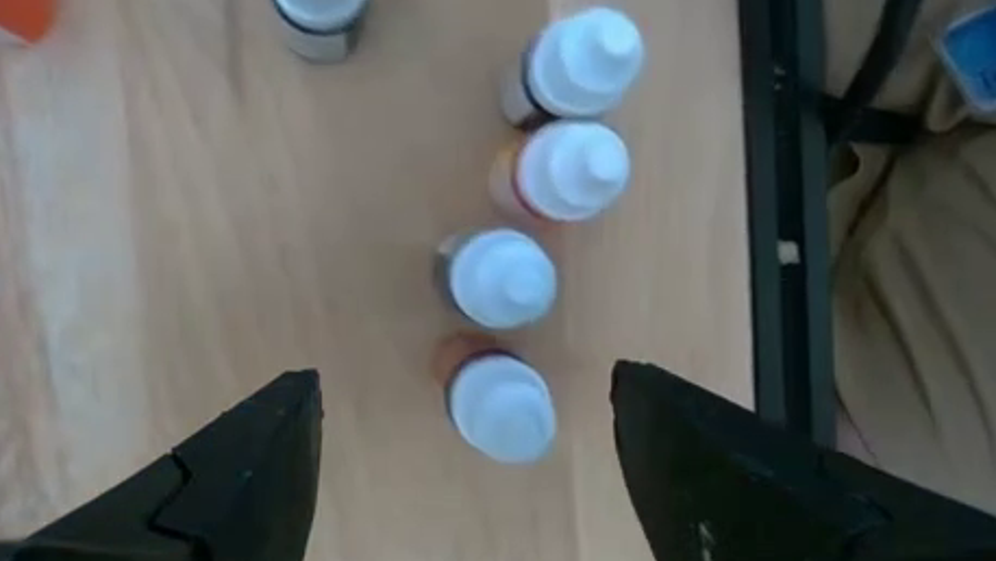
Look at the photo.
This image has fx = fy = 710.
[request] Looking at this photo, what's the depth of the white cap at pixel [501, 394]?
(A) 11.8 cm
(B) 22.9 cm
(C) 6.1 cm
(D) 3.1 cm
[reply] A
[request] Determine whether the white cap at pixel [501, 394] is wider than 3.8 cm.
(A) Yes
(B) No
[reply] B
